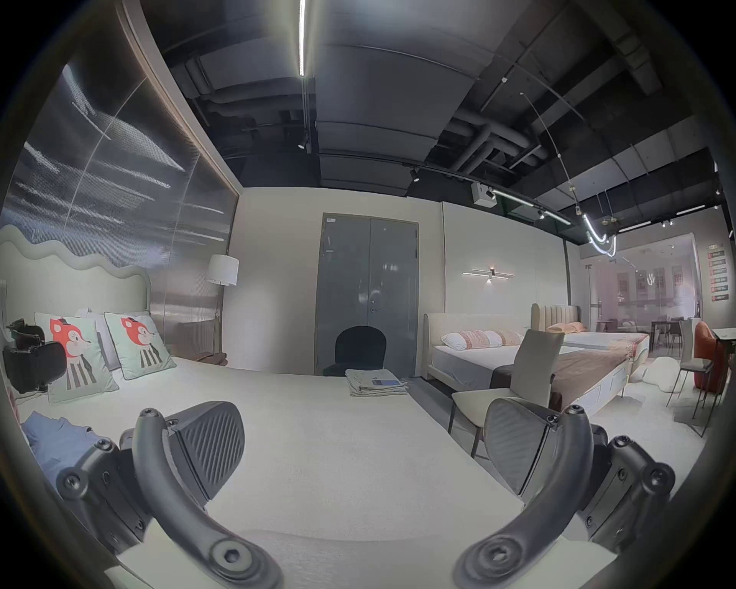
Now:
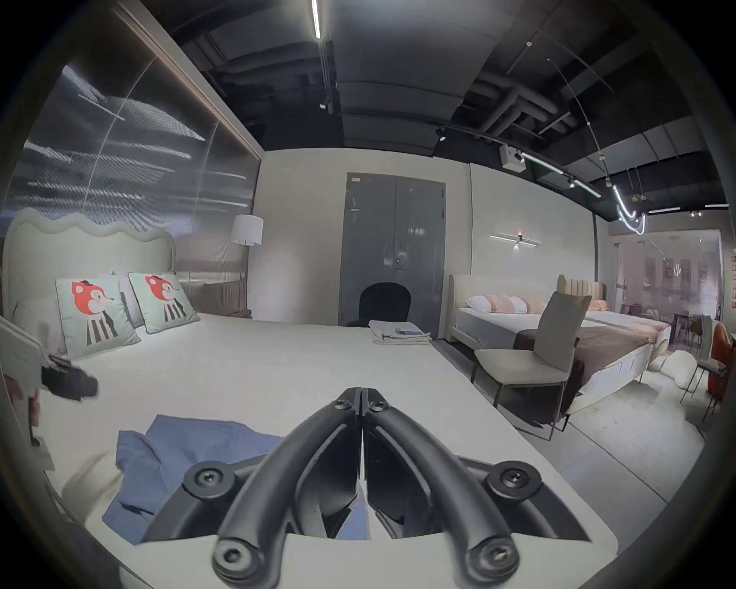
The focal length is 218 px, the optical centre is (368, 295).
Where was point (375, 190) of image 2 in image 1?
[350, 231]
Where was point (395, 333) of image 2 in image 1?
[372, 384]
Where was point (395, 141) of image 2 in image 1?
[371, 181]
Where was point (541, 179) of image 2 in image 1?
[512, 212]
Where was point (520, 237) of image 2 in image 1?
[492, 271]
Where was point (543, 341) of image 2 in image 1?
[519, 379]
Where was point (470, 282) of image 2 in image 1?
[444, 319]
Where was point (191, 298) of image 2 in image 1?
[166, 338]
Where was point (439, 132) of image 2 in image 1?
[413, 173]
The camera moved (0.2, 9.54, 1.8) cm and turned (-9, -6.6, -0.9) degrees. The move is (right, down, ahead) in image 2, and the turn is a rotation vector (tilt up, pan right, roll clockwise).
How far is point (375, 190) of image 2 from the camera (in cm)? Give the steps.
Same point in image 1: (350, 231)
Lens distortion: too large to triangulate
Estimated depth ≈ 287.4 cm
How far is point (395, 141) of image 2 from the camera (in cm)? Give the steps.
Same point in image 1: (371, 181)
Lens distortion: too large to triangulate
Estimated depth ≈ 260.9 cm
